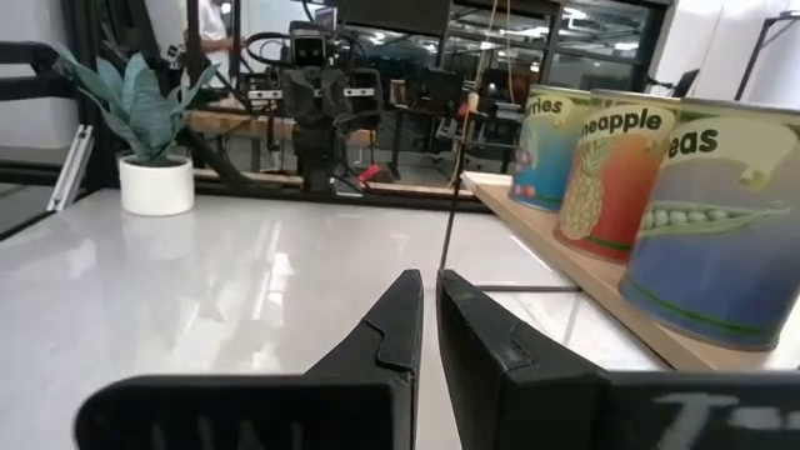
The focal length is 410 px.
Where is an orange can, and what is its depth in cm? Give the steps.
Pixel: (629, 125)
Edge pixels: (593, 254), (637, 93)
Span in the image = sqrt((637 - 593)**2 + (254 - 93)**2) = 167 px
True span ~ 9.6 cm
Distance from the camera = focal length * true span / span in the image = 410 * 9.6 / 167 = 23.6 cm
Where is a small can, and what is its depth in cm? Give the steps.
Pixel: (713, 275)
Edge pixels: (693, 335), (769, 108)
Span in the image = sqrt((769 - 693)**2 + (335 - 108)**2) = 239 px
True span ~ 9.4 cm
Distance from the camera = focal length * true span / span in the image = 410 * 9.4 / 239 = 16.1 cm
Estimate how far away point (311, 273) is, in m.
0.49
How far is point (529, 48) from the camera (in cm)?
419.5
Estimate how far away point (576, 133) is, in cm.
31.9
